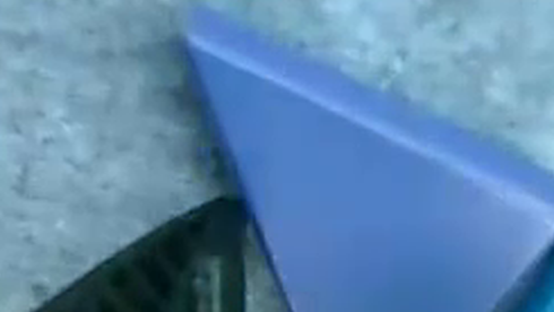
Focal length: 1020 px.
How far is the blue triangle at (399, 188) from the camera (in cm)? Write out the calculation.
Actual size ≈ 2.7 cm
Edges: (263, 242), (501, 148)
Size in the image = sqrt((501 - 263)^2 + (242 - 148)^2) = 256 px
Depth = focal length * actual size / size in the image = 1020 * 2.7 / 256 = 10.8 cm
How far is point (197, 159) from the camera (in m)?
0.11
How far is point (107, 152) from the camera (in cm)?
11.3
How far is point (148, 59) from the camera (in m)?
0.11
